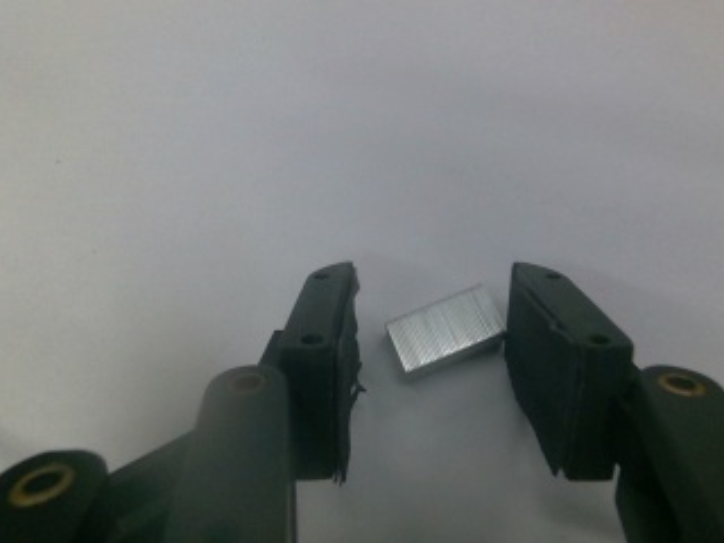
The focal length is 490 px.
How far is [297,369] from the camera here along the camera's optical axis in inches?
2.80

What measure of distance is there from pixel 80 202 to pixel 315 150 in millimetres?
65

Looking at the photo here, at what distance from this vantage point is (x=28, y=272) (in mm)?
128

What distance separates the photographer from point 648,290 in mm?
109

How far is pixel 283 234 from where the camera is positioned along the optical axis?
12.6cm

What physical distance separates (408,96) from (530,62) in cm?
3.8

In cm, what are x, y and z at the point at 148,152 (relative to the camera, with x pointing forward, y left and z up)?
(14.2, 6.0, 3.4)

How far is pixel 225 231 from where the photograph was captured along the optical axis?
128mm

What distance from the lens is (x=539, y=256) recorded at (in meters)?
0.116

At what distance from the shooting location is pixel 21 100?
15.6 cm

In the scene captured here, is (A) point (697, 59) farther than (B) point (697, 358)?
Yes

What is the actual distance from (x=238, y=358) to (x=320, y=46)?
0.100 meters

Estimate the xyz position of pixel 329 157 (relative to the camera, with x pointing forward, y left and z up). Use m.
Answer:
(0.135, 0.009, 0.031)

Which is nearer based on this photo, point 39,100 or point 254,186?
point 254,186

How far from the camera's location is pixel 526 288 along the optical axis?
0.082 meters

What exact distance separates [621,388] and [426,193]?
7.4 centimetres

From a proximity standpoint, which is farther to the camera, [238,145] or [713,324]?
[238,145]

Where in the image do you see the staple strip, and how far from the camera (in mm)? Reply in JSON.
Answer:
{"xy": [444, 329], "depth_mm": 104}
